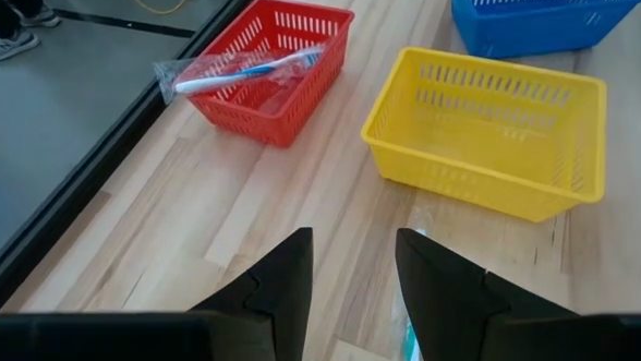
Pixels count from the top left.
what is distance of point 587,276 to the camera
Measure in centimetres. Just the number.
23.2
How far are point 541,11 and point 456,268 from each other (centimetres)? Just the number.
33.4
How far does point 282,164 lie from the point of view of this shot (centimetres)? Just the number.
31.6
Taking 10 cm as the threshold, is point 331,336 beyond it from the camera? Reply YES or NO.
YES.
